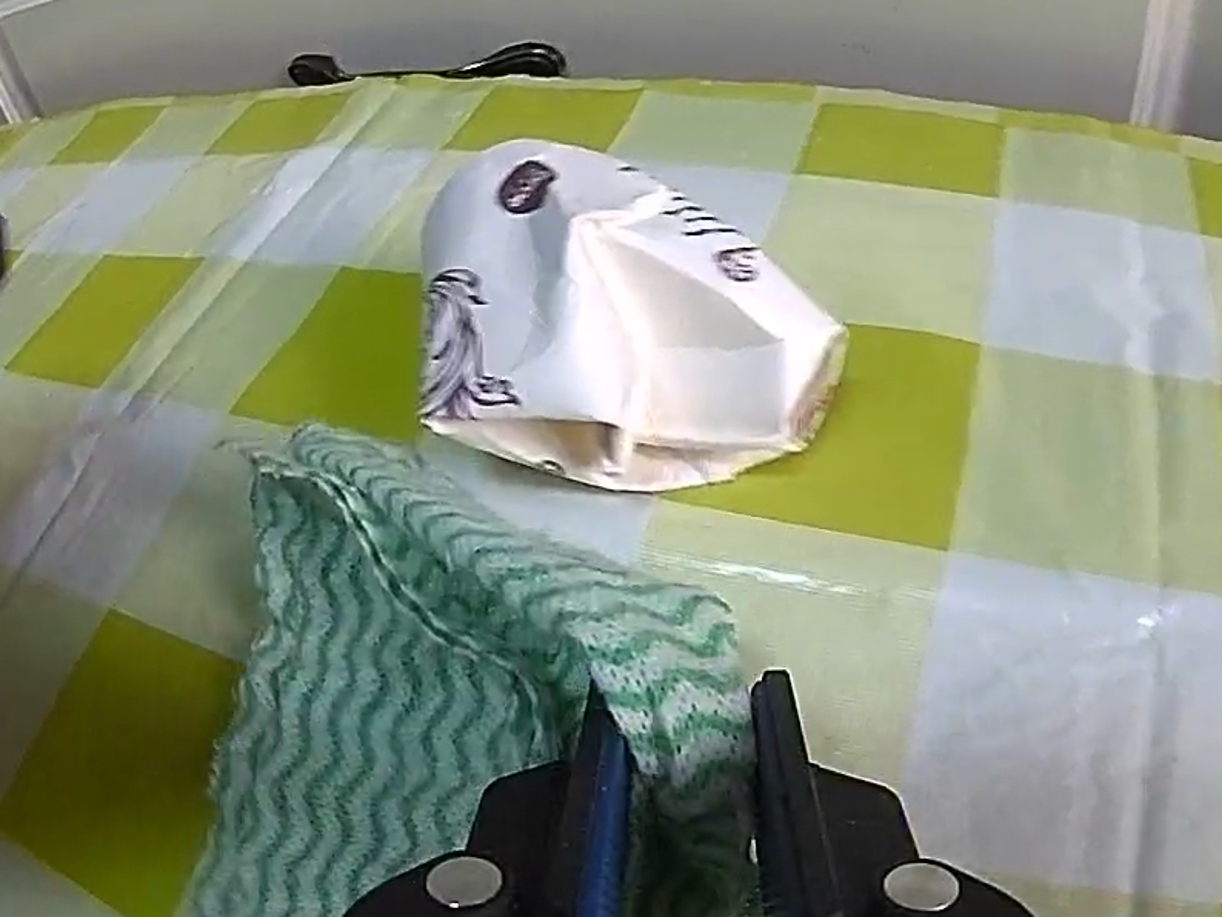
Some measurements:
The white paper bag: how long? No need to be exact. Roughly 82 millimetres at its longest.
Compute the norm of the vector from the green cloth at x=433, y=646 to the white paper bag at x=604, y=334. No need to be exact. Around 60 millimetres.
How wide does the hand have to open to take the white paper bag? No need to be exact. 58 millimetres, roughly.
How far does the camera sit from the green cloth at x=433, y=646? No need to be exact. 150 millimetres or so.
